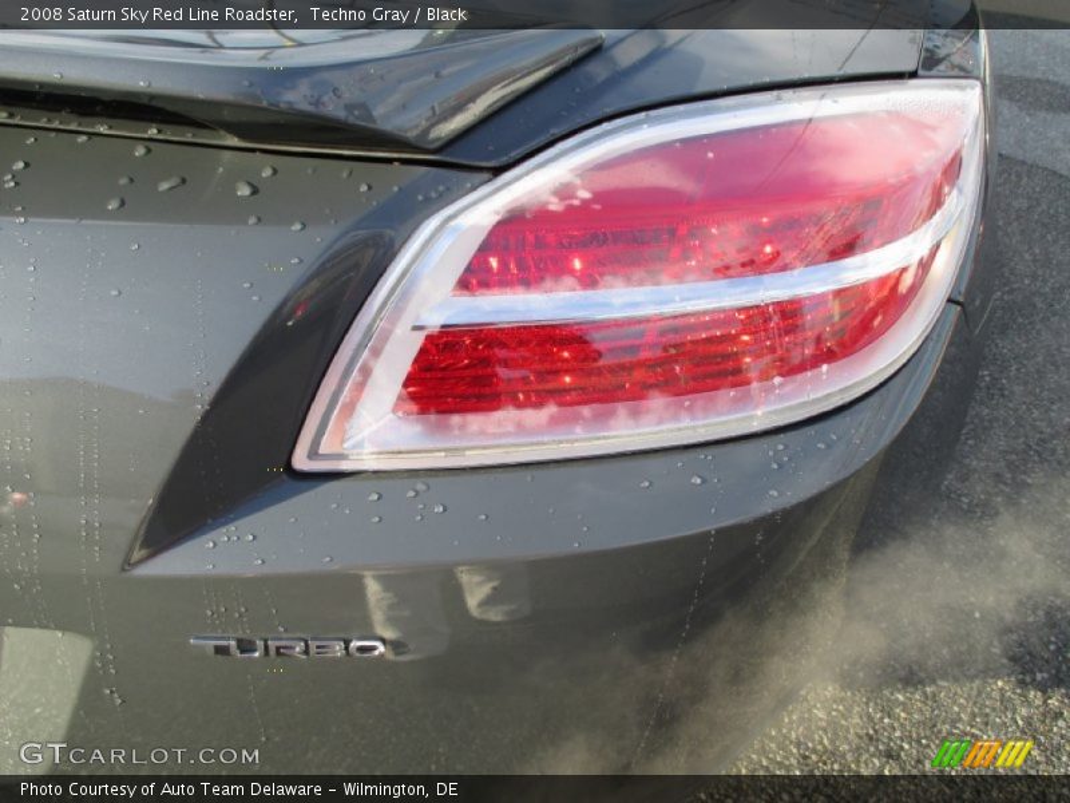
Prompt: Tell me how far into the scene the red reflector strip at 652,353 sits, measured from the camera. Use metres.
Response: 0.886

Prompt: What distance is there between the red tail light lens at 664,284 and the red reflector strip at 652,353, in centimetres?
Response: 3.9

